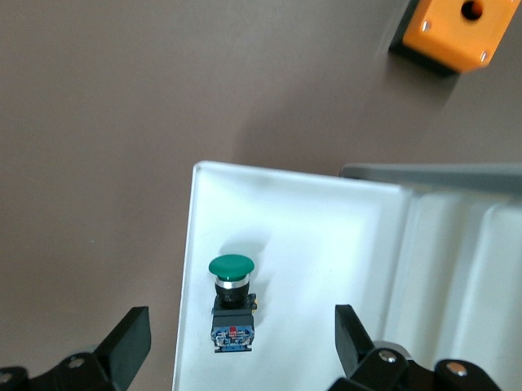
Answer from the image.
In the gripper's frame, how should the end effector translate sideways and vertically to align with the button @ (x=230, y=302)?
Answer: 1.6 cm left, 4.4 cm down.
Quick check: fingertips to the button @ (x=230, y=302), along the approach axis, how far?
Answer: ~10.4 cm.
